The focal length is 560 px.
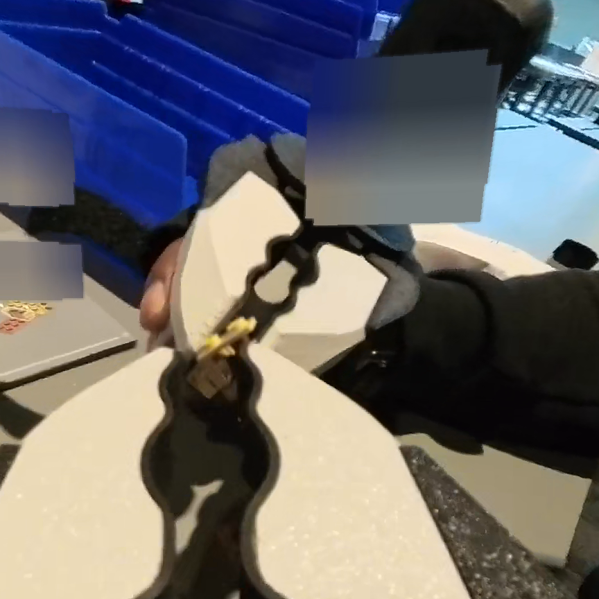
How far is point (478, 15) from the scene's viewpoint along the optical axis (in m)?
0.21

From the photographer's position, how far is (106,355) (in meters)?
0.30

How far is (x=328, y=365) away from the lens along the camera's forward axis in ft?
0.56

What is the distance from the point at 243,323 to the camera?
141 millimetres

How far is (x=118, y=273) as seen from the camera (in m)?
0.37

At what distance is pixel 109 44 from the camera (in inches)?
22.38

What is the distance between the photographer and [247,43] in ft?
2.34

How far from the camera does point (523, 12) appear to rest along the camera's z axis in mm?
208

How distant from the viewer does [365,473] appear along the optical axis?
8.8 cm
